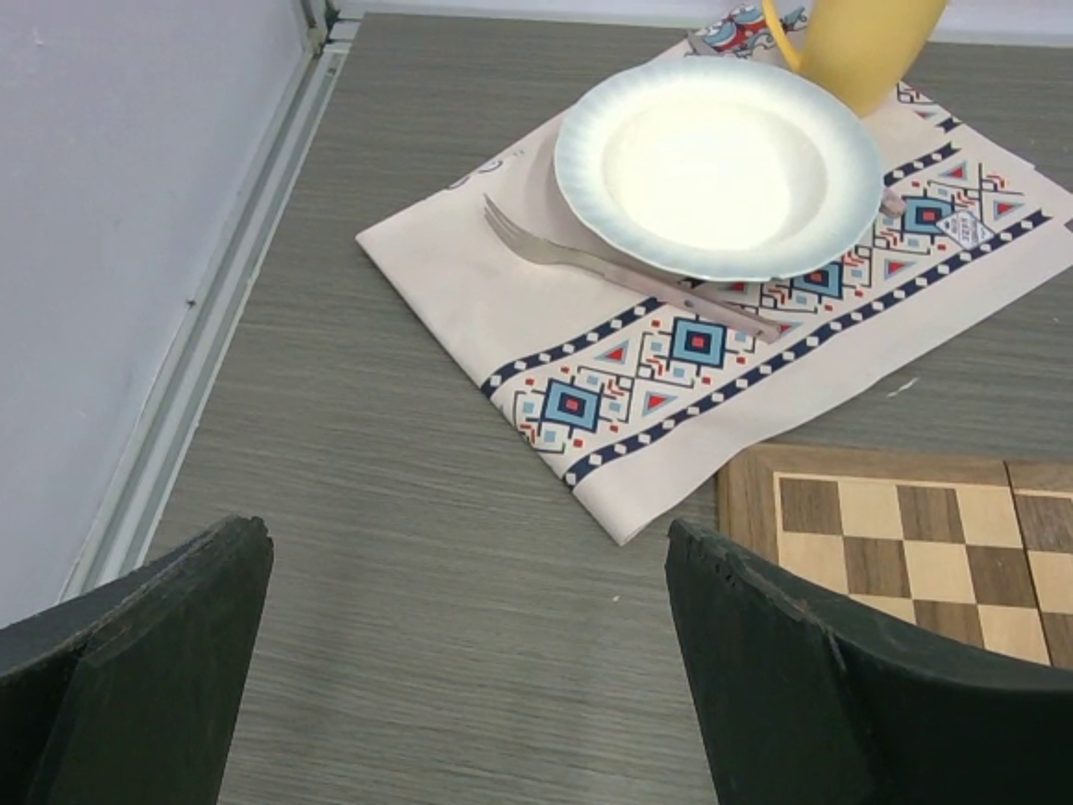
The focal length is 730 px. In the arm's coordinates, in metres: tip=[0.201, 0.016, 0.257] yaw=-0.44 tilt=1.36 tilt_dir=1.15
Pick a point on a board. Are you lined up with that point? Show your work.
Board: pixel (951, 544)
Where the gripper would land if it went straight down: (507, 710)
Error right in the image ≈ 0.226 m
Error up in the image ≈ 0.071 m
Image right, in the arm's axes = (cos(yaw), sin(yaw)) = (cos(-0.44), sin(-0.44)) = (0.905, -0.426)
Image up, in the arm's axes = (-sin(yaw), cos(yaw)) = (0.426, 0.905)
Move = error right · image right + error up · image up = 0.226 · (0.905, -0.426) + 0.071 · (0.426, 0.905) = (0.235, -0.032) m
Goal = tip + move = (0.201, 0.016) + (0.235, -0.032) = (0.436, -0.016) m
Length of the move = √(0.235² + (-0.032)²) = 0.237 m
Lined up (within 0.02 m)? 0.237 ≥ 0.02, so no
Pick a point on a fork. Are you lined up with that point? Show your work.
Fork: pixel (541, 250)
Where the gripper would land if it went straight down: (507, 710)
Error right in the image ≈ 0.030 m
Error up in the image ≈ 0.285 m
Image right, in the arm's axes = (cos(yaw), sin(yaw)) = (cos(-0.44), sin(-0.44)) = (0.905, -0.426)
Image up, in the arm's axes = (-sin(yaw), cos(yaw)) = (0.426, 0.905)
Move = error right · image right + error up · image up = 0.030 · (0.905, -0.426) + 0.285 · (0.426, 0.905) = (0.149, 0.245) m
Goal = tip + move = (0.201, 0.016) + (0.149, 0.245) = (0.350, 0.261) m
Length of the move = √(0.149² + 0.245²) = 0.287 m
Lined up (within 0.02 m)? 0.287 ≥ 0.02, so no
